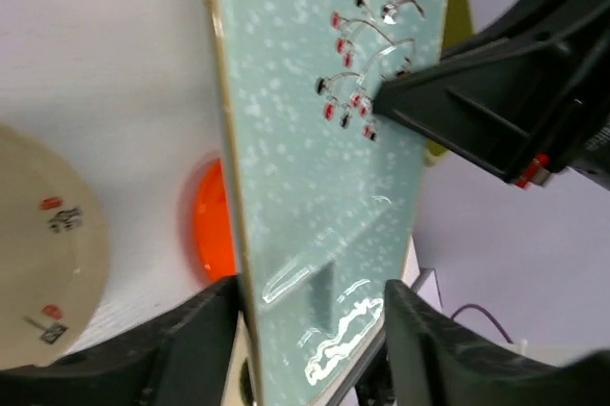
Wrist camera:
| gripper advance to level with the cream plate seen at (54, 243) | 8 centimeters |
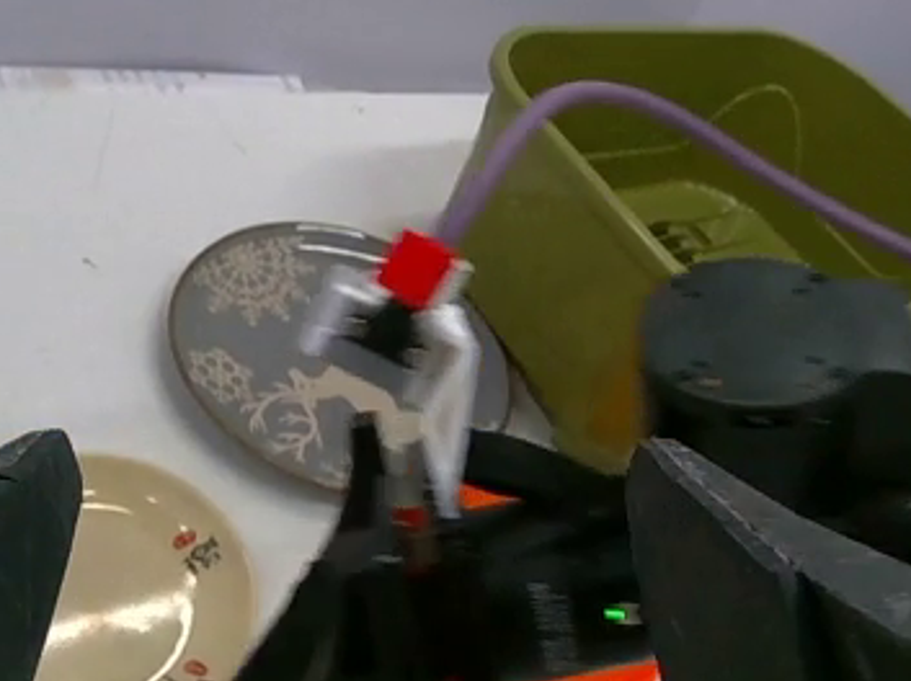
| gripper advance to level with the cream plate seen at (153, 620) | 12 centimeters |
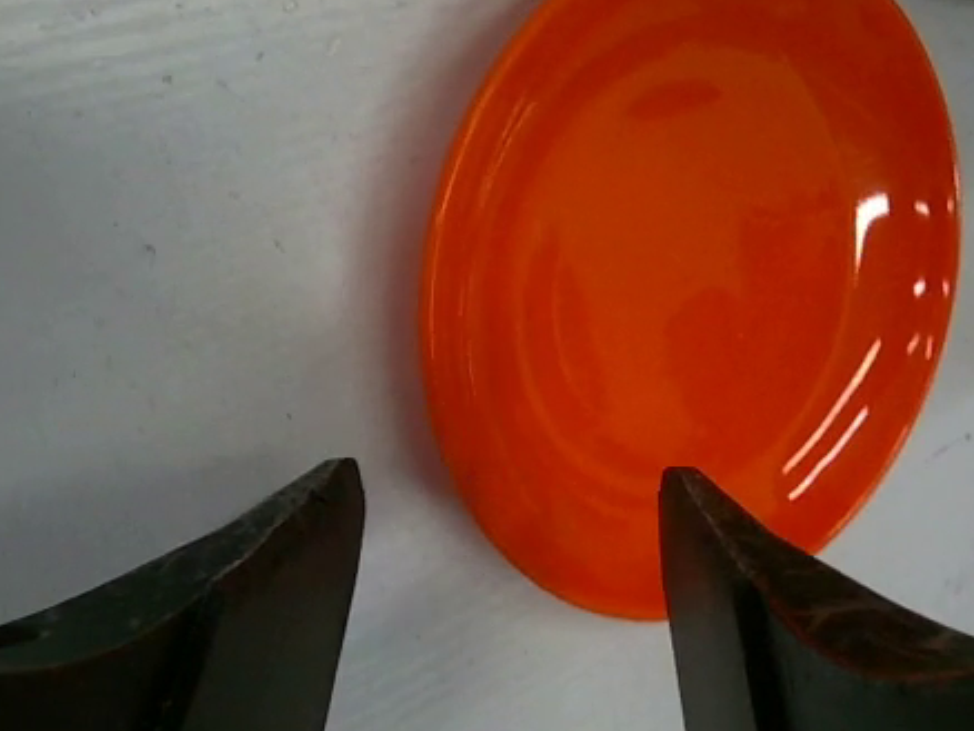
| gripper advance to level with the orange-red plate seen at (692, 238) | 7 centimeters |
